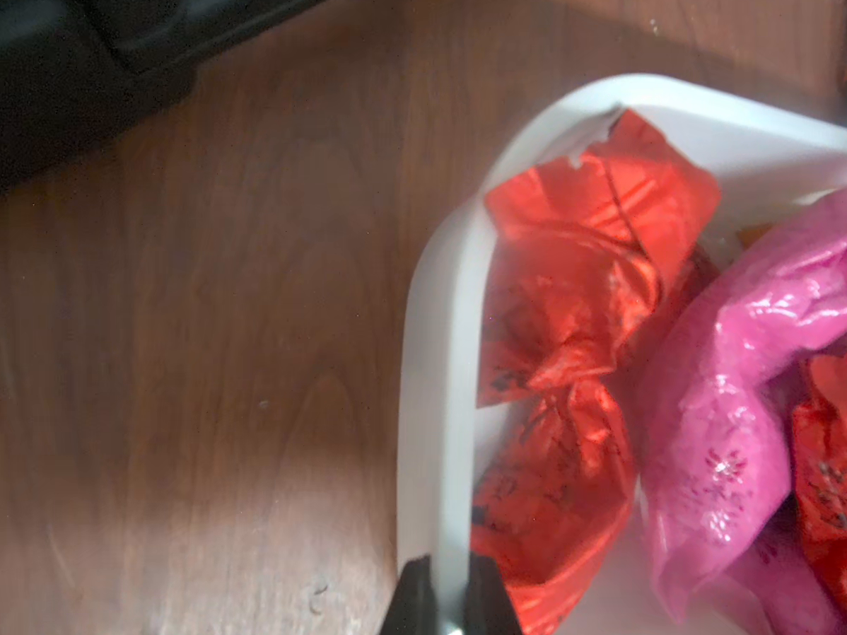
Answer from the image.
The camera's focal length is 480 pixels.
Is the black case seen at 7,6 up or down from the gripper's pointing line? up
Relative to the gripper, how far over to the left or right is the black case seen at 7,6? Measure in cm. left: 6.0 cm
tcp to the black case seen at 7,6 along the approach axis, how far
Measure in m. 0.012 m
